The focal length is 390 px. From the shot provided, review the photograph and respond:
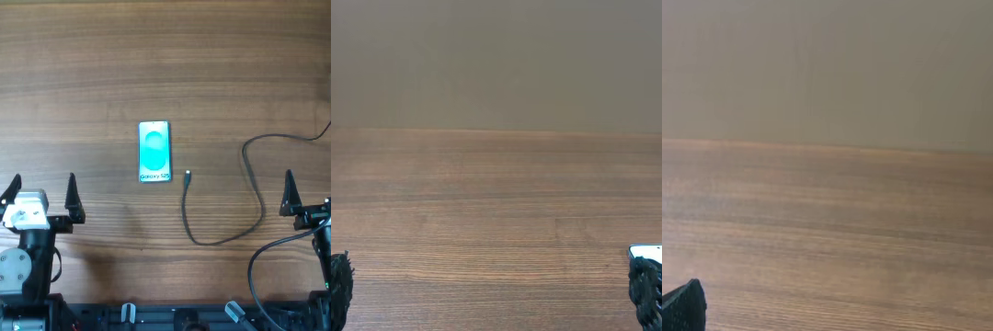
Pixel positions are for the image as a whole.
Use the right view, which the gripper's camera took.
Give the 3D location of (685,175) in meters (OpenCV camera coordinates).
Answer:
(-0.196, 0.014, 0.596)

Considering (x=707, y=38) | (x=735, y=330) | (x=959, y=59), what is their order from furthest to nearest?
(x=707, y=38)
(x=959, y=59)
(x=735, y=330)

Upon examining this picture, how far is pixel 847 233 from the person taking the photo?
436 millimetres

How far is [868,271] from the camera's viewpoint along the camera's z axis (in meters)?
0.38

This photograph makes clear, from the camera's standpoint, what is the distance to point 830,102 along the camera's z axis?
63.0 cm

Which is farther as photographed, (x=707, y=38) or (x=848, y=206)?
(x=707, y=38)

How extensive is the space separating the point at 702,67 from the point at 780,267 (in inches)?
15.68

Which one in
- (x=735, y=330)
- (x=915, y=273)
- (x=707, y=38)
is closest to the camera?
(x=735, y=330)

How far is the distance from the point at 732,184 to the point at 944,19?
1.219ft

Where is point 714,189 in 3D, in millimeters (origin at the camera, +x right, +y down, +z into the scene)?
(-146, 31, 552)

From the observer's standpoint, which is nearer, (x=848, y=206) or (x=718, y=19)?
(x=848, y=206)

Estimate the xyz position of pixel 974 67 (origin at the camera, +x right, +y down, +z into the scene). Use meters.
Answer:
(0.215, -0.145, 0.547)

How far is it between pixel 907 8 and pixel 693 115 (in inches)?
15.64

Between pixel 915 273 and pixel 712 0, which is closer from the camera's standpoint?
pixel 915 273

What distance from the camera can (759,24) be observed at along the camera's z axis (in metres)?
0.60

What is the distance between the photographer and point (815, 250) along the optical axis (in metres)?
0.41

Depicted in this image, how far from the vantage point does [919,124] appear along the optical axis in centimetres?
60.8

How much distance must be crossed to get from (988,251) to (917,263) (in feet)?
0.26

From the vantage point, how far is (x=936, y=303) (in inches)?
12.97

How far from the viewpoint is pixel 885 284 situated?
0.36m

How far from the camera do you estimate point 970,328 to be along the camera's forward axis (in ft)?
0.99

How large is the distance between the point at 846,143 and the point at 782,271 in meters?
0.31

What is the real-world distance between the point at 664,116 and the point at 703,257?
1.246ft
